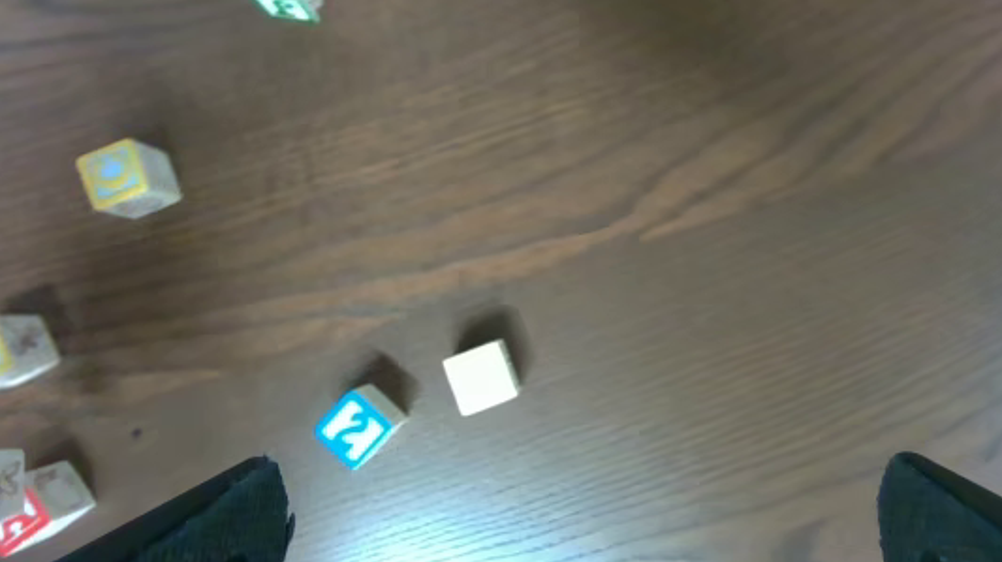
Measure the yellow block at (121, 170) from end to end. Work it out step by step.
Physical size ≈ 3.1 cm
Edge pixels: (85, 185), (142, 163)
Size in pixels = sqrt((142 - 85)^2 + (185 - 163)^2) = 61 px
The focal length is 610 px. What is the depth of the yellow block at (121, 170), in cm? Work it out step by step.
Depth = focal length * physical size / size in pixels = 610 * 3.1 / 61 = 31.0 cm
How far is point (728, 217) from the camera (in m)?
0.35
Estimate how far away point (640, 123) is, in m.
0.35
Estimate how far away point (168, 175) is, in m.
0.34
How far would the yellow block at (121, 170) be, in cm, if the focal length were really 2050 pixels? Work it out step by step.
Depth = focal length * physical size / size in pixels = 2050 * 3.1 / 61 = 104.2 cm
